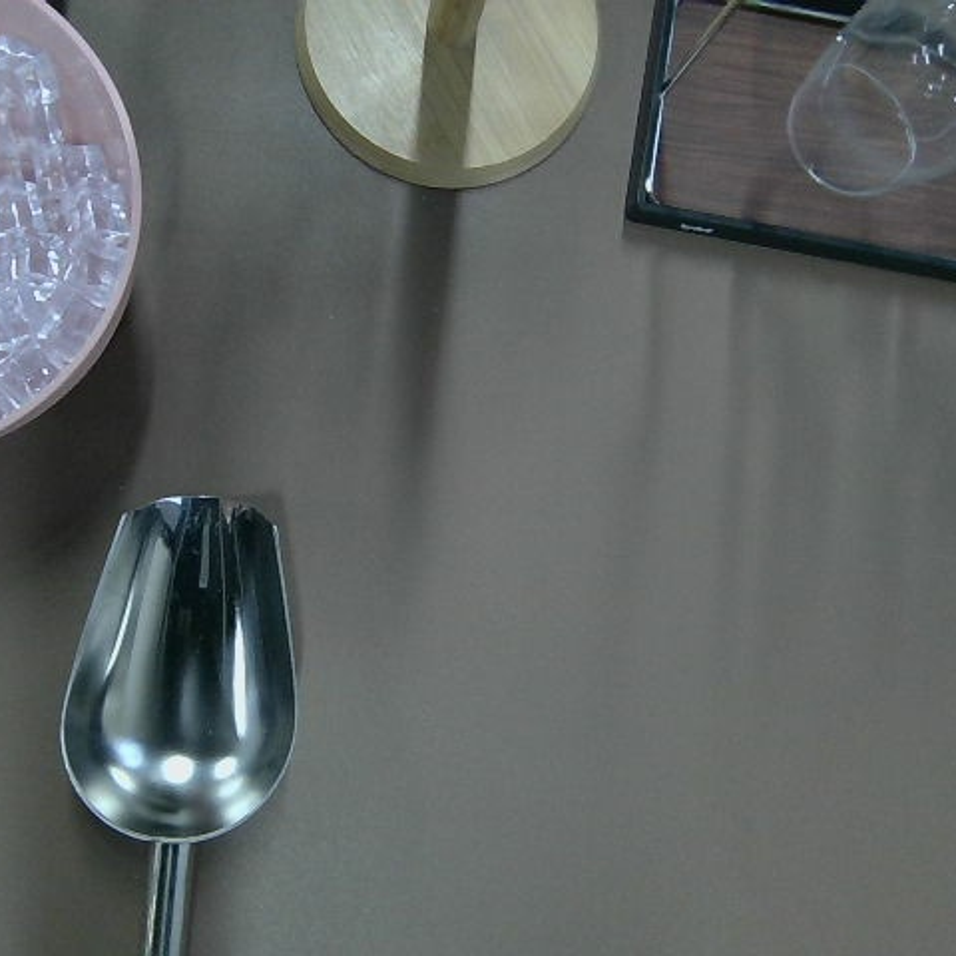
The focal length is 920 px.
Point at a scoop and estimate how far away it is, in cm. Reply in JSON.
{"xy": [180, 712], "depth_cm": 39.3}
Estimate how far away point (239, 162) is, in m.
0.446
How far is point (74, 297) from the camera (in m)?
0.374
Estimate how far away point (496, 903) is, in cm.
42.4
